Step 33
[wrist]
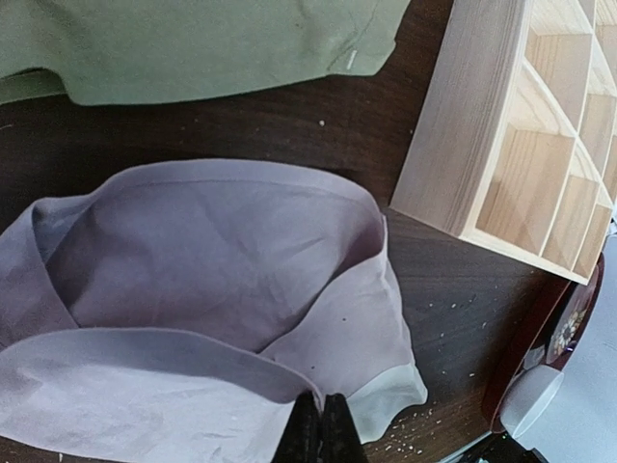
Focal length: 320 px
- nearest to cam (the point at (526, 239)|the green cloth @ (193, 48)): The green cloth @ (193, 48)
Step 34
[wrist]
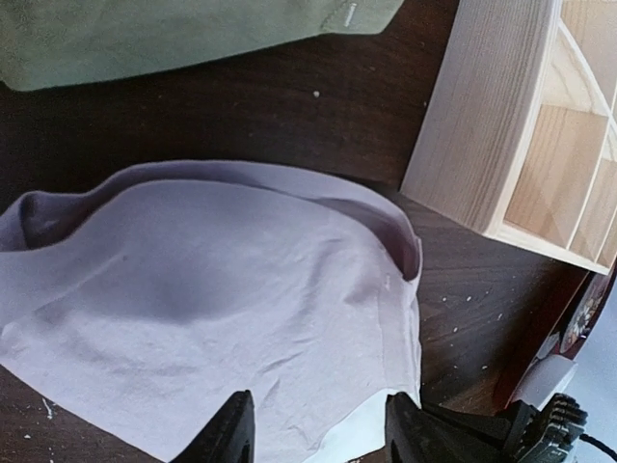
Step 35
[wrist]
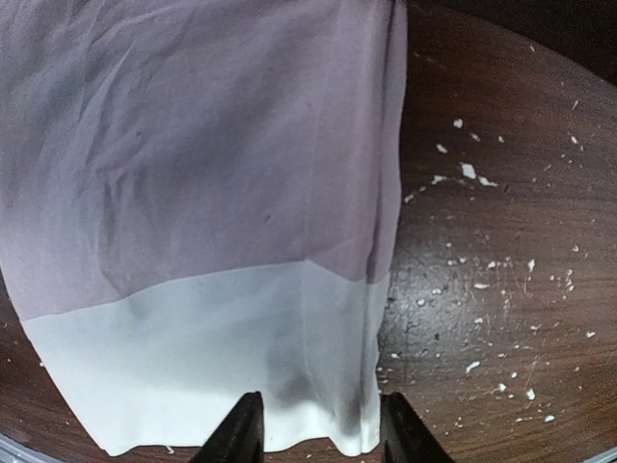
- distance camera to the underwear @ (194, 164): 92 millimetres
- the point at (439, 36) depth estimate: 82 millimetres
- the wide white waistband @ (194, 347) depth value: 107 millimetres
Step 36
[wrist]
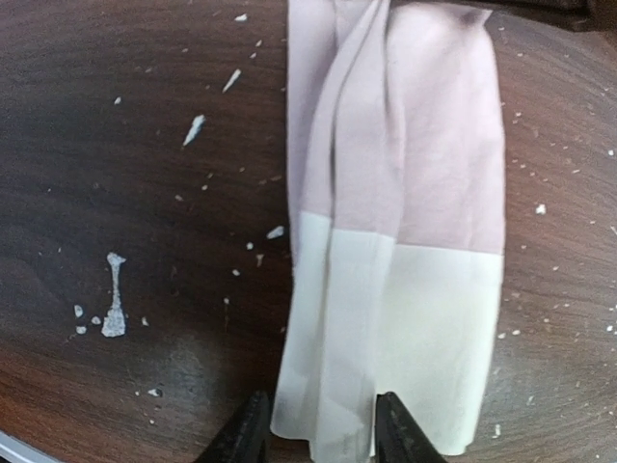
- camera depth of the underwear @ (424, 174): 110 millimetres
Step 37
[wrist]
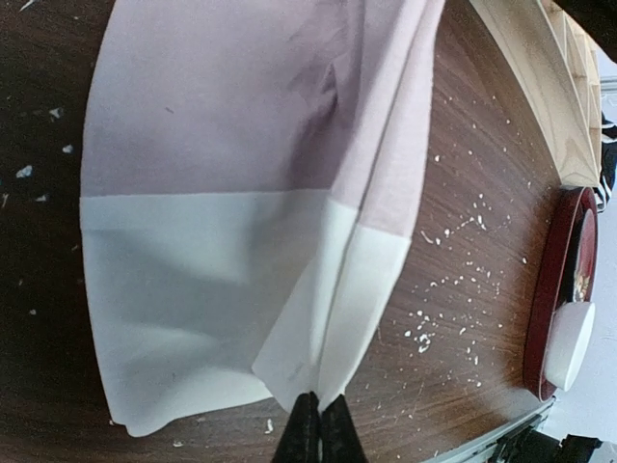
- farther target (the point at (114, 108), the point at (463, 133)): The point at (463, 133)
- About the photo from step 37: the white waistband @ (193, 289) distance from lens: 99 millimetres
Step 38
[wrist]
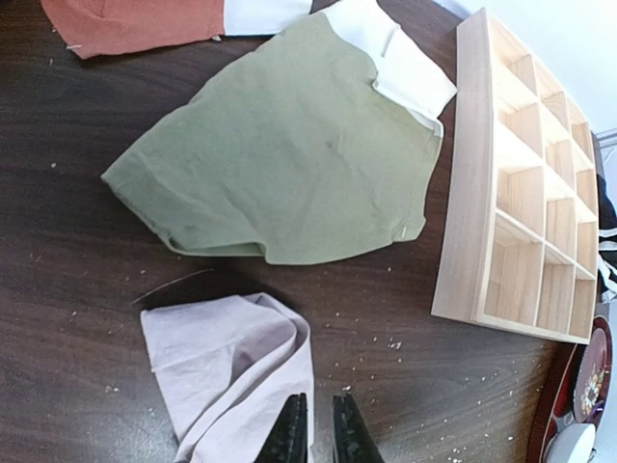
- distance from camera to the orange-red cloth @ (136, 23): 170 millimetres
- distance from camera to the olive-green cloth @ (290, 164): 210 millimetres
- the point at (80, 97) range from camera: 159 millimetres
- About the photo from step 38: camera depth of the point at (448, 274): 248 millimetres
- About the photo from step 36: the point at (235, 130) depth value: 105 millimetres
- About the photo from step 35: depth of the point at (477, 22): 80 millimetres
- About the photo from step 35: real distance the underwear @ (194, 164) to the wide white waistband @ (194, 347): 64 millimetres
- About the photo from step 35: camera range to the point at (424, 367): 112 millimetres
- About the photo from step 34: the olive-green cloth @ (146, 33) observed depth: 71 millimetres
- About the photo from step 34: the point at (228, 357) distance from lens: 124 millimetres
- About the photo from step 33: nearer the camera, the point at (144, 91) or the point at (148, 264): The point at (144, 91)
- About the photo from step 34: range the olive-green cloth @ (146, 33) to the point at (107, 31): 12 millimetres
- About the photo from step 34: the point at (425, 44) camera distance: 114 millimetres
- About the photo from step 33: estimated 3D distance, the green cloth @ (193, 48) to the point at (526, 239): 204 millimetres
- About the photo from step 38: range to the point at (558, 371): 319 millimetres
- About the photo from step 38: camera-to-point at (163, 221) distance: 161 millimetres
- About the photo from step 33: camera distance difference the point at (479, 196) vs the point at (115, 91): 33 millimetres
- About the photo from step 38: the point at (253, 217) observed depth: 194 millimetres
